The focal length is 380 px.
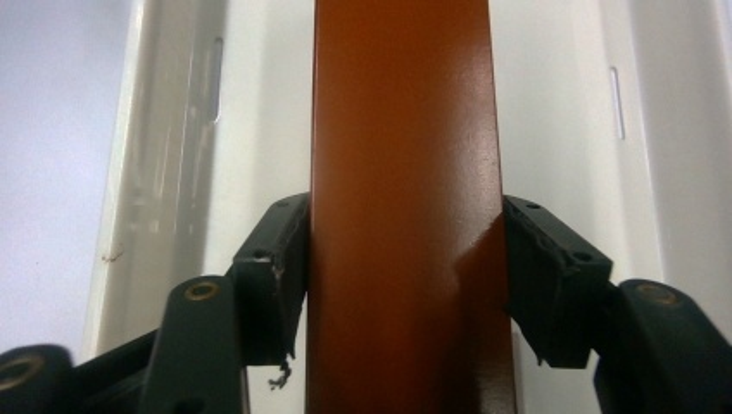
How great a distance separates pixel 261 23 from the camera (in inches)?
6.02

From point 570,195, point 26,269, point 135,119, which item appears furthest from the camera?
point 570,195

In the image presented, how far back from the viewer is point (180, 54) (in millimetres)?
133

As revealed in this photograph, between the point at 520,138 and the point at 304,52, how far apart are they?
9.7cm

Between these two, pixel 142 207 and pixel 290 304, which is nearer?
pixel 290 304

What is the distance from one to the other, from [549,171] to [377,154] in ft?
0.35

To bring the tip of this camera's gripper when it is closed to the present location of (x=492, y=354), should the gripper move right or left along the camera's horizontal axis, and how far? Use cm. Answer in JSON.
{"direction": "right", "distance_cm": 1.8}

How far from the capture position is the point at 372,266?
0.08 meters

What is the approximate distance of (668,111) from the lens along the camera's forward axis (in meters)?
0.15

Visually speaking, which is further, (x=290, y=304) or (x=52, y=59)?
(x=52, y=59)

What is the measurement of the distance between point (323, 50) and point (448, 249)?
0.05m

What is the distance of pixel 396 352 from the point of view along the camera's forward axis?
77 millimetres

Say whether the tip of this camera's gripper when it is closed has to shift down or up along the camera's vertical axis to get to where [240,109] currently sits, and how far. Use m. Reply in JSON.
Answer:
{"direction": "up", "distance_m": 0.045}

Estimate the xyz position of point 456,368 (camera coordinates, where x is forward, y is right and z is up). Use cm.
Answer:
(7.7, 1.9, -3.3)

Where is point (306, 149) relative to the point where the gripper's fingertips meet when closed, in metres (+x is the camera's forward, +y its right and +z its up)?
(0.035, -0.032, 0.029)

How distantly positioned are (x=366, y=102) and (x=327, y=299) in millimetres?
43

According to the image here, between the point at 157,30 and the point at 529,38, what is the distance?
149 mm

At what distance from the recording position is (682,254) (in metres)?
0.14

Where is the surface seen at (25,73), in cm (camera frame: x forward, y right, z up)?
(14.2, -12.9, 5.1)

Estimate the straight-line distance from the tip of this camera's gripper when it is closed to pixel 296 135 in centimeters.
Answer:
6.1

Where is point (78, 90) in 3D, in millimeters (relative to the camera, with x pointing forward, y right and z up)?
(143, -110, 45)

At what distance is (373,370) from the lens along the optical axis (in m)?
0.08

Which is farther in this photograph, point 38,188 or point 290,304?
point 38,188

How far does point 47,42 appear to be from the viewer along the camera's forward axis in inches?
5.69

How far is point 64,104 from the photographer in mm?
142

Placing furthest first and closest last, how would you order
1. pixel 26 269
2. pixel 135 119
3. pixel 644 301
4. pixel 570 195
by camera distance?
pixel 570 195 → pixel 26 269 → pixel 135 119 → pixel 644 301

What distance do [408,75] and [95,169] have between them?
0.12 m
